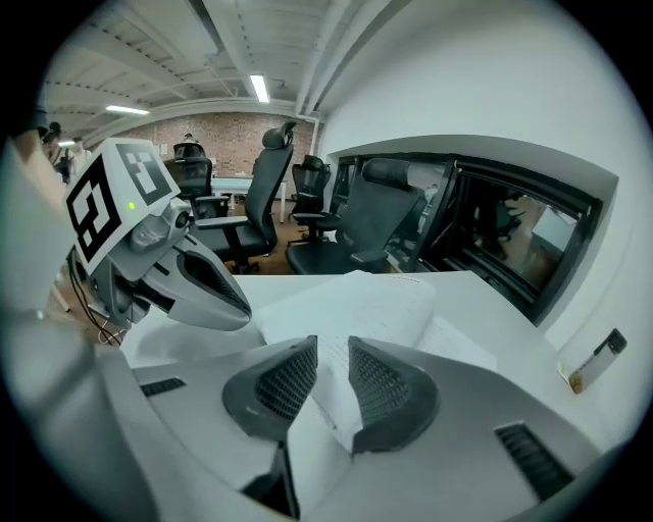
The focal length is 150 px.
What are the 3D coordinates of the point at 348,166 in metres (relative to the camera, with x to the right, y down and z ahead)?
(0.342, -1.774, 2.565)

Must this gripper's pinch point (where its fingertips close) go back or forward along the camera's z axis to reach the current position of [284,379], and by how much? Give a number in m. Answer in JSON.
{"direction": "back", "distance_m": 0.033}

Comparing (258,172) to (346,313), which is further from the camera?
(258,172)

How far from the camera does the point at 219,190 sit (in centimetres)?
114.2

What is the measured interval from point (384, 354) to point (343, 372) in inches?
4.02

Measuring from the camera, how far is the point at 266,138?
0.788 m

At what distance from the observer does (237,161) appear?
306.7cm

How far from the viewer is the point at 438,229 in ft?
3.375

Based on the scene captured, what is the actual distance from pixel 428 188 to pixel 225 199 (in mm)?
1614

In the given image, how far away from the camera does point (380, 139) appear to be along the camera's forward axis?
1136 mm

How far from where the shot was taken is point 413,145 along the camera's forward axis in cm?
94.6

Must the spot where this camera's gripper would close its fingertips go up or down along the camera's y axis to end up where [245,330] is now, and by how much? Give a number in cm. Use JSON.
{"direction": "down", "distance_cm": 3.6}

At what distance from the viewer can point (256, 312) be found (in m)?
0.204

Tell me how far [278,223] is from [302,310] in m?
2.859

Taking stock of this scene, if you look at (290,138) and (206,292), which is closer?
(206,292)

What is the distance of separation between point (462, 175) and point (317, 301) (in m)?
1.264

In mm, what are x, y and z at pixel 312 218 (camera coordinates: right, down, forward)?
(-122, -312, 1065)

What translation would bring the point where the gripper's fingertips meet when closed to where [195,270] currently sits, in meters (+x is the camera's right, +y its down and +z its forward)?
(-0.130, -0.045, 0.021)

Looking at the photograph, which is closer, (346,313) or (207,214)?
(346,313)

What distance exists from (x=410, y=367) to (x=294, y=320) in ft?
0.562

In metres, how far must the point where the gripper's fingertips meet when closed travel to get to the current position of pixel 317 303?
0.136

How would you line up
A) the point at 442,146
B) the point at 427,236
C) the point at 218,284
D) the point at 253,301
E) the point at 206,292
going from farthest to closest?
the point at 427,236
the point at 442,146
the point at 253,301
the point at 218,284
the point at 206,292

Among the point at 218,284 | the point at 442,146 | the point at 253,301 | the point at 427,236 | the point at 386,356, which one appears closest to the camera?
the point at 386,356

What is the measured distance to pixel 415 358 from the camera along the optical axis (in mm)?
68

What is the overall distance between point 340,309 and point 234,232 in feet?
2.199

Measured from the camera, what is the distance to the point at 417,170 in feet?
3.848

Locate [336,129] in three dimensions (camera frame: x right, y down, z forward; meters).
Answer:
(0.110, -2.336, 2.214)
